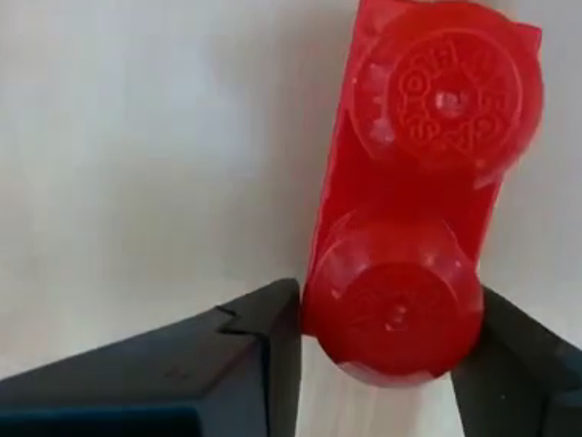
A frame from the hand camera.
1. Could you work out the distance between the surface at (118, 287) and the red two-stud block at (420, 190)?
I get 7.1 cm.
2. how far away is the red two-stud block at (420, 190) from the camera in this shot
It's about 8.5 cm away.
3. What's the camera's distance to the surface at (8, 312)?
Depth: 11.8 cm.
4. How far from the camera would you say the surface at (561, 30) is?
I'd estimate 9.6 cm.
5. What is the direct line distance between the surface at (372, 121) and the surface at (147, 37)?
Straight line: 5.3 cm.
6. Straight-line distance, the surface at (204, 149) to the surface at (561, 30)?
Best guess: 7.7 cm.
